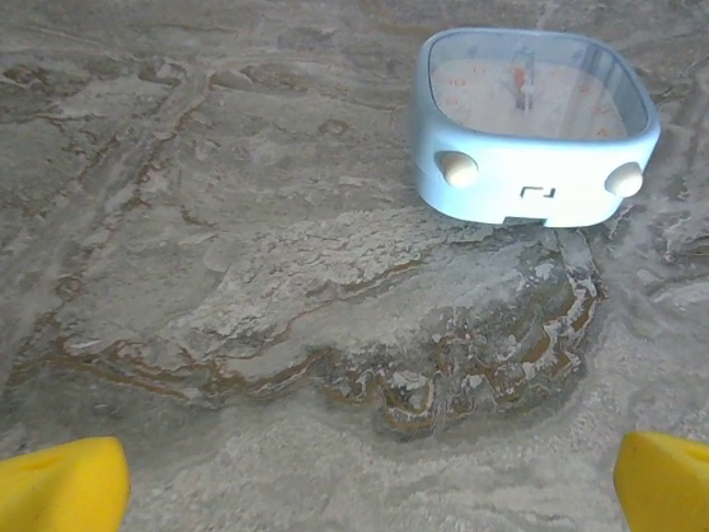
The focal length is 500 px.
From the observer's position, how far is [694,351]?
0.18 meters

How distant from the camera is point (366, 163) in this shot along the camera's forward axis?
0.760 feet

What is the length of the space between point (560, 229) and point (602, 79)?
0.07 meters

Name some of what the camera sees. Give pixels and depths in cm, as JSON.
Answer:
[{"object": "light blue clock", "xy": [531, 126], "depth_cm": 19.0}]

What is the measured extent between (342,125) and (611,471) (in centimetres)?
18.6

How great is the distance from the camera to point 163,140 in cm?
24.4

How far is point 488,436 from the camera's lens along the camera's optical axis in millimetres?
163

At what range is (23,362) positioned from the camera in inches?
7.17

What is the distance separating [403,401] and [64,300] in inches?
5.40

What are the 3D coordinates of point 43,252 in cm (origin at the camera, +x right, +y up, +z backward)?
(-13.0, 0.6, -20.9)

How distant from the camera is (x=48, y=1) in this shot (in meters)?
0.31

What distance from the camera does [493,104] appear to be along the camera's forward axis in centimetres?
19.4

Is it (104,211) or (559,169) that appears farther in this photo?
(104,211)

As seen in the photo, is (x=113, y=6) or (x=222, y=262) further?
(x=113, y=6)

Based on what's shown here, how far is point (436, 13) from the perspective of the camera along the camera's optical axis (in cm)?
29.9

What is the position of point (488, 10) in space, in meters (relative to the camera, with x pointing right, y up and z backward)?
(0.081, 0.155, -0.299)

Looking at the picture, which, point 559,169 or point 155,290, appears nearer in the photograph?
point 559,169

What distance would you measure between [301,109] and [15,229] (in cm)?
14.0
